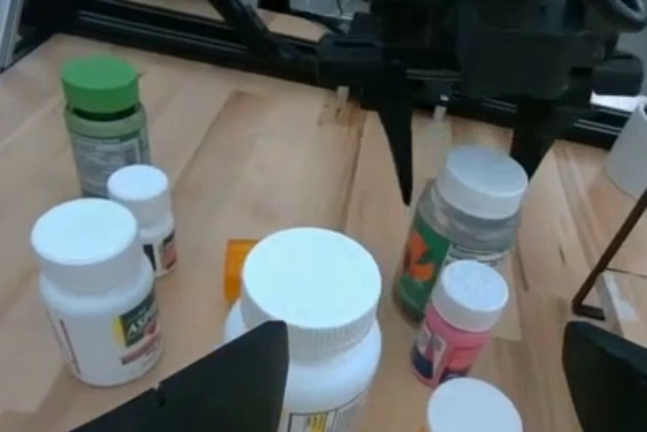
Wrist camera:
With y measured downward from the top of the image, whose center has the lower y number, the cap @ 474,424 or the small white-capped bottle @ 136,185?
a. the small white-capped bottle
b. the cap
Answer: a
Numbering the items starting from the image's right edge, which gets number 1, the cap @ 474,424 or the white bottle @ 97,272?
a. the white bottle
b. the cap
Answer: b
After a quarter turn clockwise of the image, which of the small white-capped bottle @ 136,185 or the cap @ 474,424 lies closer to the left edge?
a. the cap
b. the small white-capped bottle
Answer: a
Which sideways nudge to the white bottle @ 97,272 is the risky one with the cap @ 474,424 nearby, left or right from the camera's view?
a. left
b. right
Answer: b
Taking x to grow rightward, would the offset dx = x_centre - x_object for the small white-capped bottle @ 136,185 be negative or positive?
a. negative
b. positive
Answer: b
